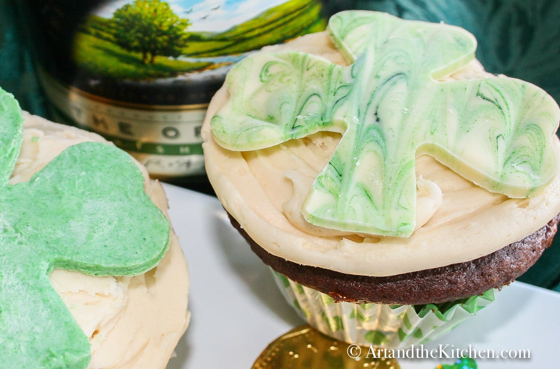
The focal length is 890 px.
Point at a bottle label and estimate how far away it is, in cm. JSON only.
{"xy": [136, 127], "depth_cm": 26.6}
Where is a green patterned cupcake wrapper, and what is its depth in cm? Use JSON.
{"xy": [378, 316], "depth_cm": 23.2}
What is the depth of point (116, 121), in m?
0.268
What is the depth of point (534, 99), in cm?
21.5
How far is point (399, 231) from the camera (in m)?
0.194
